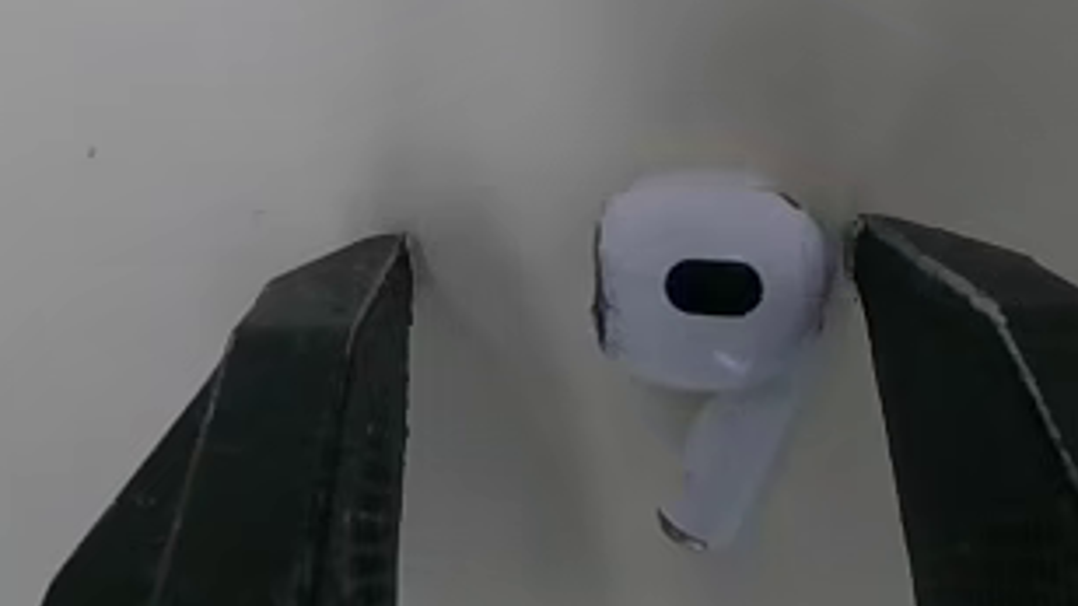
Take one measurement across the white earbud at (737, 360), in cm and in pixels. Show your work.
Real size ≈ 1.4 cm
Opposite edges: (621, 360), (813, 360)
Apparent size = 813 - 621 = 192 px
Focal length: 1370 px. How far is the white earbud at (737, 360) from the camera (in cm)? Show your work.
Depth = focal length * real size / apparent size = 1370 * 1.4 / 192 = 10.0 cm
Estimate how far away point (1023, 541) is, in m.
0.070
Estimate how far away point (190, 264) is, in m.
0.103
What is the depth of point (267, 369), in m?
0.076
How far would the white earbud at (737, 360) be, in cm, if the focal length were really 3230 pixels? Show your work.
Depth = focal length * real size / apparent size = 3230 * 1.4 / 192 = 23.6 cm
